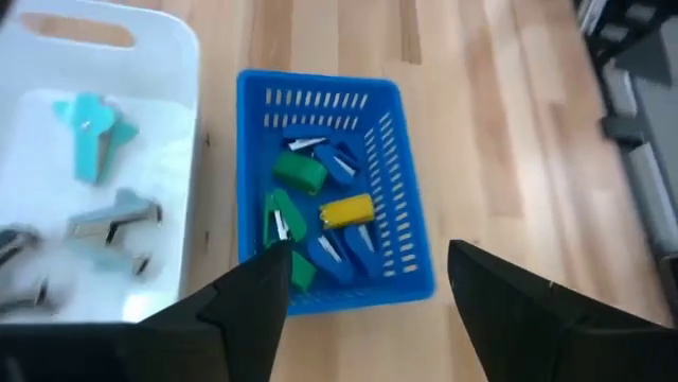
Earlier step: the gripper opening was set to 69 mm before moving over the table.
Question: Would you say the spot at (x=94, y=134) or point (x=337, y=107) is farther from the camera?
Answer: point (x=337, y=107)

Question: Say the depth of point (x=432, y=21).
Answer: 36.6 cm

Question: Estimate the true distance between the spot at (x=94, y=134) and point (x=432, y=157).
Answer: 25.3 cm

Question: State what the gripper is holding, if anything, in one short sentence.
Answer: The gripper is open and does not appear to be holding anything.

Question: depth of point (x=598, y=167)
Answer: 36.1 cm

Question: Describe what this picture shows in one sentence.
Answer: A dark gripper is above a wooden surface with a blue slotted basket of small blue, green and yellow items, beside a white tray holding teal and greyish objects.

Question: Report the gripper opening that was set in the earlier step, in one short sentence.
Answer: The gripper opening was set to 69 mm.

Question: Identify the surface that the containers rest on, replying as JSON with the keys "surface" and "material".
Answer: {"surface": "tabletop", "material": "light wood or wood-look"}

